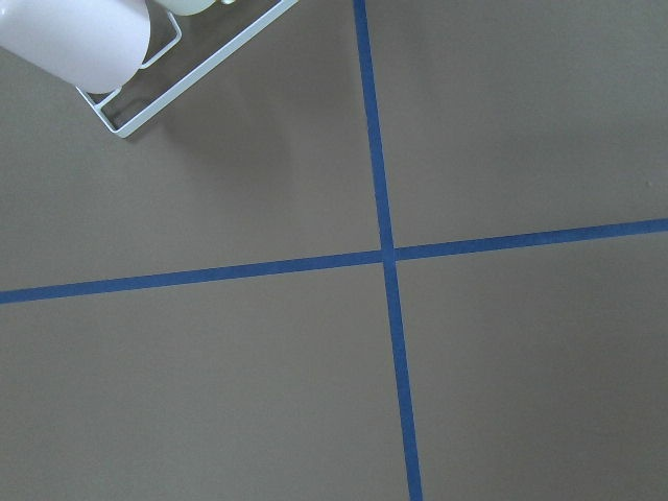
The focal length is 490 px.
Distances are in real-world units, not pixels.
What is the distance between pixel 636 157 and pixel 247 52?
0.32 m

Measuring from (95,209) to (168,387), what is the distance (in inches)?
6.18

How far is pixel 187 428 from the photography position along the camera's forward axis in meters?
0.38

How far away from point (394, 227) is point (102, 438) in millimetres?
287

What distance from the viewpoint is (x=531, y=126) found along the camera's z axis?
38.3 centimetres

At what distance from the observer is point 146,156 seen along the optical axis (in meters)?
0.40

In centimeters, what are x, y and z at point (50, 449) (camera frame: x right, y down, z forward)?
(-22.8, 15.7, 38.8)

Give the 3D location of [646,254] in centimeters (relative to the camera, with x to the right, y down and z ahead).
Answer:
(24.0, 0.1, 37.2)

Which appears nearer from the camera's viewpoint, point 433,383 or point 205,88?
point 433,383

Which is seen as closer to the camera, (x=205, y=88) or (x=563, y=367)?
(x=563, y=367)

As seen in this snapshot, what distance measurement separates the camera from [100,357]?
0.39 meters

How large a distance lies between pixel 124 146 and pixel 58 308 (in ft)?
0.47

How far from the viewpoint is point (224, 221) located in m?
0.39

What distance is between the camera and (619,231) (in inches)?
14.73

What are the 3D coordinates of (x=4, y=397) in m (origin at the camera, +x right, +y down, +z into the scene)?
(-0.268, 0.117, 0.392)

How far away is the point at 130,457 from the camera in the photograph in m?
0.38

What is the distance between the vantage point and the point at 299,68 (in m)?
0.40

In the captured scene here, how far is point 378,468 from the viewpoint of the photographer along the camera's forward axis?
1.223 ft

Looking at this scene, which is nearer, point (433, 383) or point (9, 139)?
point (433, 383)

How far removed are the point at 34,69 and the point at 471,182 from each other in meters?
0.38

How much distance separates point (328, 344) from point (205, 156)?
0.18 meters
